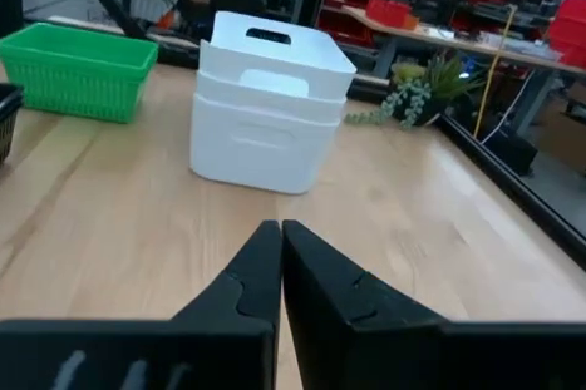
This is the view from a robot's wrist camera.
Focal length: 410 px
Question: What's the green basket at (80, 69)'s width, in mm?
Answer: Probably around 141 mm.

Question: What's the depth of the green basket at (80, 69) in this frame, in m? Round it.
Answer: Looks like 0.41 m.

